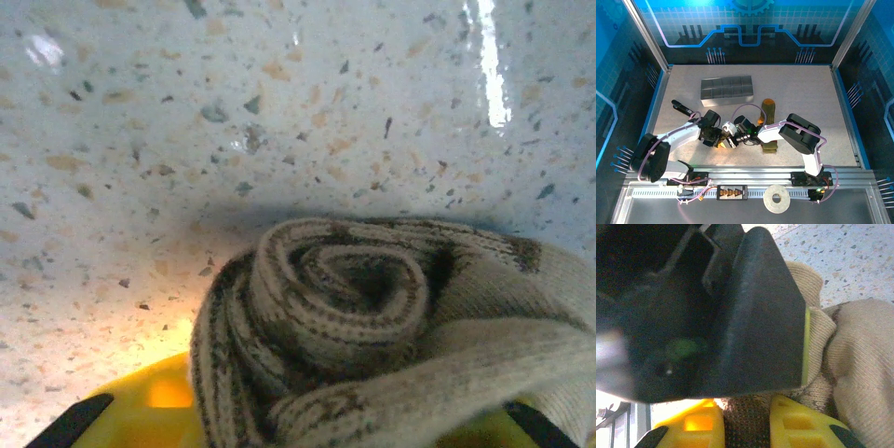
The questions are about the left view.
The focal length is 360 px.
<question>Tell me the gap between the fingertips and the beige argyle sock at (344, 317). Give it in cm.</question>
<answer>3.6</answer>
